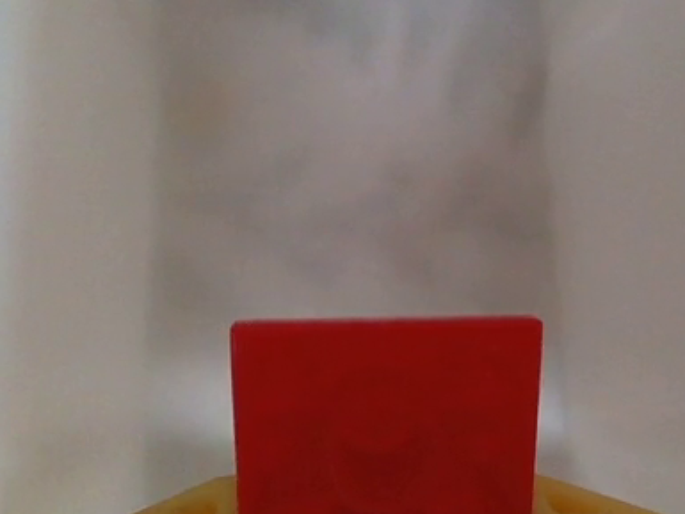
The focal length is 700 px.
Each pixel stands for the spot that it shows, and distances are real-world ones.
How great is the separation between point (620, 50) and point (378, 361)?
0.10 metres

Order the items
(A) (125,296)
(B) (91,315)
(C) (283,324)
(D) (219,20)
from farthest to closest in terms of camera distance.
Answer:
(D) (219,20) → (A) (125,296) → (B) (91,315) → (C) (283,324)

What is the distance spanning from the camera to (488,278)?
16.9cm

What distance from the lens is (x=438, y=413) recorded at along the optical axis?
0.07 metres

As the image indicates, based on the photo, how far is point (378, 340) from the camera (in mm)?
68

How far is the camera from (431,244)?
170 mm

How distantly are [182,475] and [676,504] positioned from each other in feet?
0.34

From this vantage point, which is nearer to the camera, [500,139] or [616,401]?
[616,401]

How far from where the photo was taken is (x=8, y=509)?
3.42 inches

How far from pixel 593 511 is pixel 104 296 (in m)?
0.09

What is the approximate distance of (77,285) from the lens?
0.11m

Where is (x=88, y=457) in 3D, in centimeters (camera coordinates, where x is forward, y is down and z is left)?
(11.9, 3.4, 4.3)

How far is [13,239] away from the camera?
9.0 centimetres

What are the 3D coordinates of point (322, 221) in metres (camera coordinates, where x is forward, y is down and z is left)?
(0.169, -0.009, 0.005)

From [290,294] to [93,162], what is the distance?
59 millimetres

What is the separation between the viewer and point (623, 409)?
0.455 feet

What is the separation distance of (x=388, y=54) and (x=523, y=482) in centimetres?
13.0

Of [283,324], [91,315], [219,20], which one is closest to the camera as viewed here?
[283,324]

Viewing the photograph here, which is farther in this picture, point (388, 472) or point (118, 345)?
point (118, 345)

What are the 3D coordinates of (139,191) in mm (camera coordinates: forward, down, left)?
(159, -15, 46)

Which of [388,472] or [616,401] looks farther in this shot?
[616,401]

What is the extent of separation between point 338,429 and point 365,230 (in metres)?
0.10

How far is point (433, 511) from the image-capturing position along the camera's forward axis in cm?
7.1
